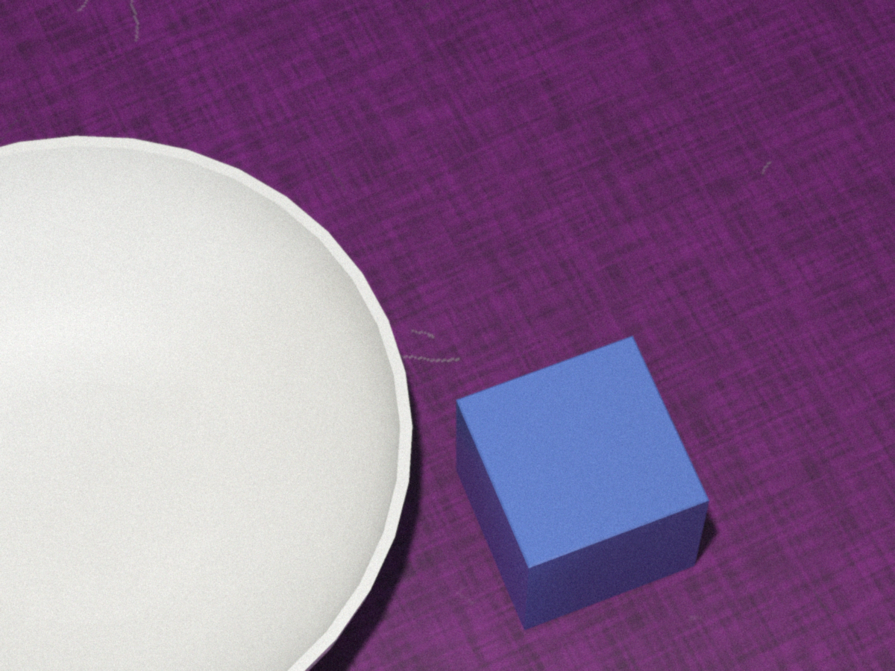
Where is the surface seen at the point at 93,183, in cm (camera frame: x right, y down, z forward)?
(-9.6, -4.1, 75.5)

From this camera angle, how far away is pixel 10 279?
763mm

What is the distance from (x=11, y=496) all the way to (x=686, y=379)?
0.612ft

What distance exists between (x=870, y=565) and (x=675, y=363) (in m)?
0.077

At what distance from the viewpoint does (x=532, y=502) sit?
70.0 centimetres

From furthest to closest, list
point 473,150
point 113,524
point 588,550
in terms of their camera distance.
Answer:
point 473,150 > point 113,524 > point 588,550

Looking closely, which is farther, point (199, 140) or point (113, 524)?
point (199, 140)

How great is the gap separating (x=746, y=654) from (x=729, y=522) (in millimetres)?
37

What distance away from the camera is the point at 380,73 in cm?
80.8

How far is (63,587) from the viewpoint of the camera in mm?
738

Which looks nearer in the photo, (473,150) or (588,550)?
(588,550)

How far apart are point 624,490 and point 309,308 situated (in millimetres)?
105

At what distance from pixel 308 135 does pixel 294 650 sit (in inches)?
6.52

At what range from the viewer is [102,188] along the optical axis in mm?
756

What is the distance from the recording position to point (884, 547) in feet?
2.449

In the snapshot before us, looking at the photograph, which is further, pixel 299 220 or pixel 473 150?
pixel 473 150

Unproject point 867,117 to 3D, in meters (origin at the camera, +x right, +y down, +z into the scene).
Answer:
(0.121, -0.063, 0.802)

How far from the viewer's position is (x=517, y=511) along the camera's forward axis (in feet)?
2.293

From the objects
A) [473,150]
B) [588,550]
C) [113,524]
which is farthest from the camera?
[473,150]

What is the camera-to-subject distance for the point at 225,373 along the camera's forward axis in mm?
761

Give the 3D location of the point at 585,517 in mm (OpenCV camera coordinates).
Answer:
(35, 46, 698)

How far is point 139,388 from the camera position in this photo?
0.762 m

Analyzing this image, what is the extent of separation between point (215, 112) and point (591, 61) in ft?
0.361
